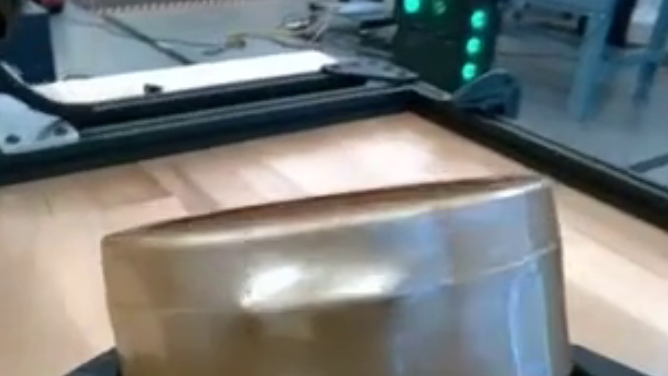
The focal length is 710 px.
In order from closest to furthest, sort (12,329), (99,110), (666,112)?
(12,329), (99,110), (666,112)

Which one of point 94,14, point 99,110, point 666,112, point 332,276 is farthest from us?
point 94,14

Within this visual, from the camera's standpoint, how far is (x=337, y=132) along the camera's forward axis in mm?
511

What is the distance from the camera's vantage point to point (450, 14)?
11.104ft

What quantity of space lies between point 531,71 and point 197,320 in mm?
3616

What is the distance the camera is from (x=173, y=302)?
76 mm

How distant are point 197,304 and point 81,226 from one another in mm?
316

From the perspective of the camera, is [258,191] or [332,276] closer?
[332,276]

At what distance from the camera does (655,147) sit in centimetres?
276.1

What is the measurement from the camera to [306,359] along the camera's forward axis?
72 millimetres

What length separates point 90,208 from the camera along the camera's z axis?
1.263 feet

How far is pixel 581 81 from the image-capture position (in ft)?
10.515

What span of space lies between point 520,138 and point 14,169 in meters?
0.325

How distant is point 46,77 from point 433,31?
1930 millimetres

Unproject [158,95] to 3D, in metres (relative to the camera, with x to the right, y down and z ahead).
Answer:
(-0.125, -0.065, 0.500)

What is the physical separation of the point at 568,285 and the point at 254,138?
9.21 inches

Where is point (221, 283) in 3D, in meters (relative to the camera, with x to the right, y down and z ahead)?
(-0.012, 0.010, 0.073)

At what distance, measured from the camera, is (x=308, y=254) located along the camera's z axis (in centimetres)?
7.3

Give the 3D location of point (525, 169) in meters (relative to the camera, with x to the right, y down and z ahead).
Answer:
(0.123, -0.011, 0.473)

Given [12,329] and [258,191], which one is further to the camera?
[258,191]

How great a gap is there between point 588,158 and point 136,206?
27.9cm

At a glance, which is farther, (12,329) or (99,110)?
(99,110)

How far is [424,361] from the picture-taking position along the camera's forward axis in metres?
0.073
